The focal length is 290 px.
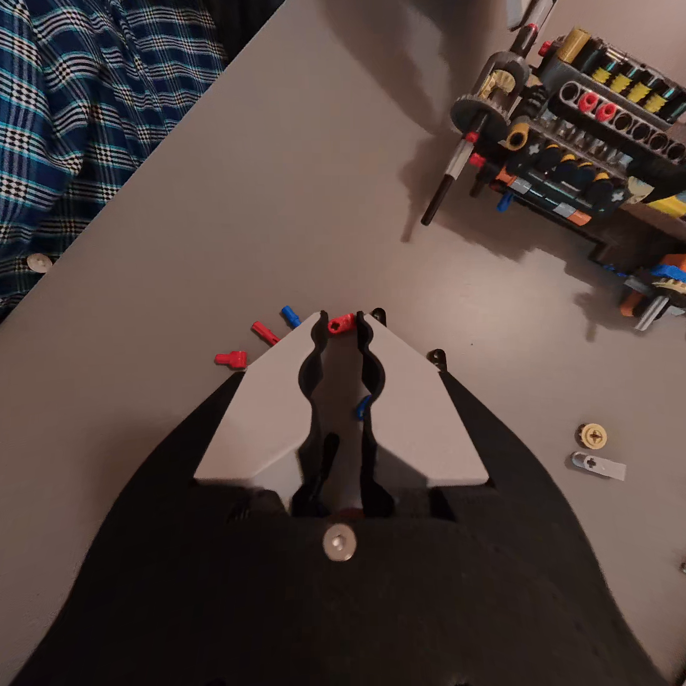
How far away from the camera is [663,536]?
146 mm

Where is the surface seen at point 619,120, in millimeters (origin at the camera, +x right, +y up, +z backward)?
(118, 95, -123)

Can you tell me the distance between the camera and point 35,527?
0.142 meters

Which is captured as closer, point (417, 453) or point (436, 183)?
point (417, 453)

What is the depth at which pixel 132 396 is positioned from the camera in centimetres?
15.0

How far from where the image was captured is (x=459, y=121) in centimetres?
13.9

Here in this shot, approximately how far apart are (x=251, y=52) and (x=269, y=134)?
0.174 ft

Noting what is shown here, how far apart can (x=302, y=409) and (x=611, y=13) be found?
0.295 metres

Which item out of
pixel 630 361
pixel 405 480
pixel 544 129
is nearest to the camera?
pixel 405 480

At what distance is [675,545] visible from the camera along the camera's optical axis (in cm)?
14.5

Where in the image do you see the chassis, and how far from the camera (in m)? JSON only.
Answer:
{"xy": [593, 130], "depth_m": 0.125}

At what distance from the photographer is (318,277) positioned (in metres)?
0.158

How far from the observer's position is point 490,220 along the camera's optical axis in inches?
6.38

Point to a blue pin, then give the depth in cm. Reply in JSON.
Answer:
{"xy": [291, 315], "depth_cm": 15.0}

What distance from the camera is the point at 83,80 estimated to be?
0.462 feet

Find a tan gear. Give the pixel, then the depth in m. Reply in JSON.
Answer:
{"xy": [592, 437], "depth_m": 0.150}

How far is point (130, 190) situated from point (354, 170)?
12.6 centimetres

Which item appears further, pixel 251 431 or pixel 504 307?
pixel 504 307

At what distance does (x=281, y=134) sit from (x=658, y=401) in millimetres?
253

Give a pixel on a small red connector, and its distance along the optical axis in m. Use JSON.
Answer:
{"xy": [341, 323], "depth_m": 0.149}

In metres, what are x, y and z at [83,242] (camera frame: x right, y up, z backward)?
(-0.142, 0.055, -0.157)
